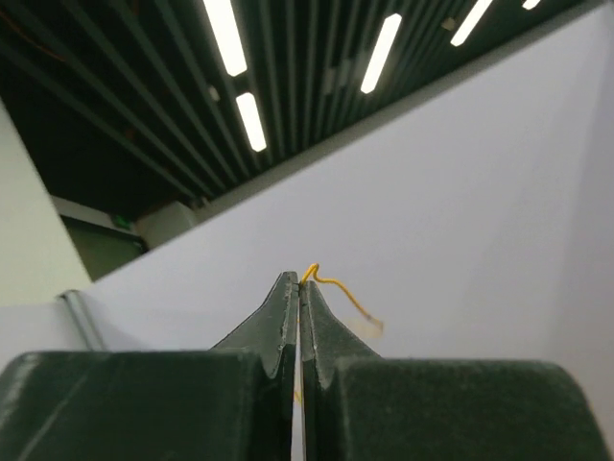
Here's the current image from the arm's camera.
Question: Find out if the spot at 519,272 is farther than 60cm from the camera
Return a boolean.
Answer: True

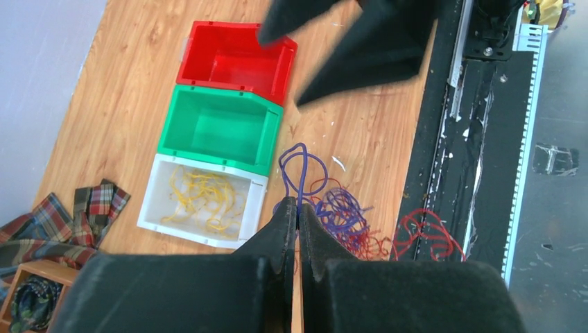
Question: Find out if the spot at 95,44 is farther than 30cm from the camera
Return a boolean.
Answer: True

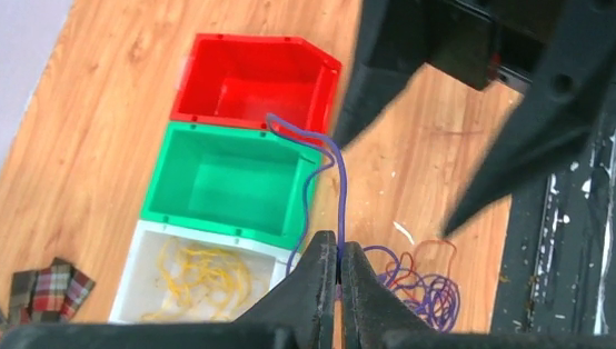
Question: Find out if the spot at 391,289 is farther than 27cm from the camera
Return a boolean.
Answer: True

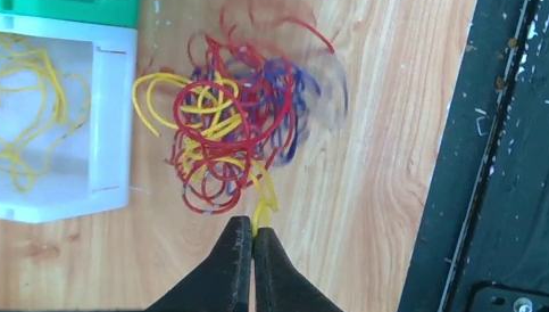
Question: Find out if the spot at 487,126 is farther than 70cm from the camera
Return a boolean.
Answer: False

